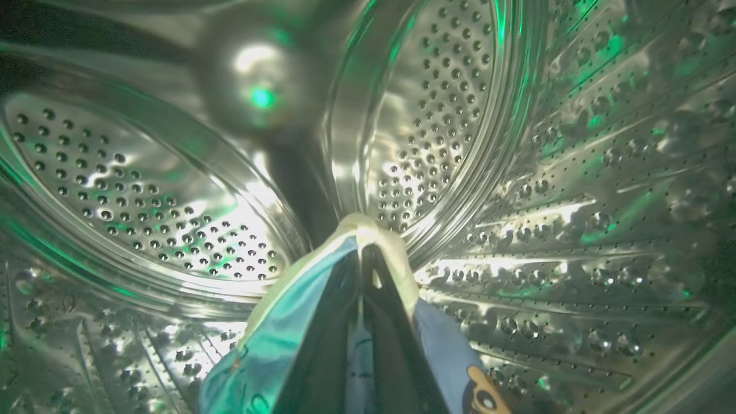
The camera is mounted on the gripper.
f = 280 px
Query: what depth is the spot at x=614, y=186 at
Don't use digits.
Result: one hundred ninety-two millimetres
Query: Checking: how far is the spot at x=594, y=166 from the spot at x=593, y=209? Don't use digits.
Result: thirty-two millimetres
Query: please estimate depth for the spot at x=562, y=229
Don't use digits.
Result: two hundred twenty-three millimetres
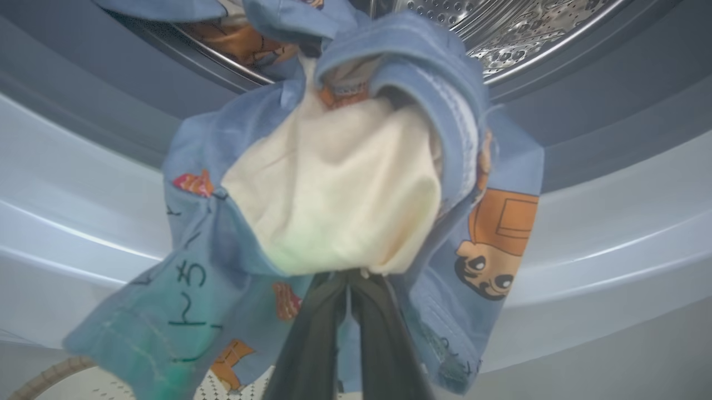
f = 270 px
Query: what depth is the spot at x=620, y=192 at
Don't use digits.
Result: one hundred twenty millimetres
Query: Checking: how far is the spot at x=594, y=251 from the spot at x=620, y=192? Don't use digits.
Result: forty-two millimetres
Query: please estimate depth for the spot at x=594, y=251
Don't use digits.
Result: one hundred forty-four millimetres
